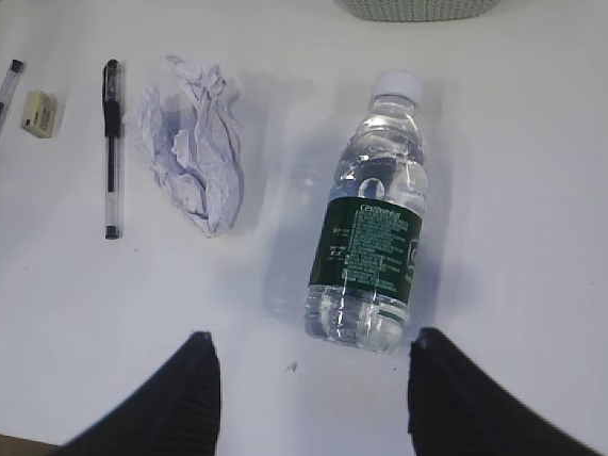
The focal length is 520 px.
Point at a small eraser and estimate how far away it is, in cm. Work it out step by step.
Location: (39, 112)
Opposite edges: (38, 138), (47, 93)
Apparent size = √((47 - 38)² + (138 - 93)²) = 46 px
True size ≈ 3.7 cm
Distance from the camera = focal length × true size / apparent size = 520 × 3.7 / 46 = 41.8 cm
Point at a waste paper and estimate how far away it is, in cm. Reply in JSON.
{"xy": [198, 145], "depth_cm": 34.3}
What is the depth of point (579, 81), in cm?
35.5
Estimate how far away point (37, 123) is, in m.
0.413
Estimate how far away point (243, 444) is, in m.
0.337
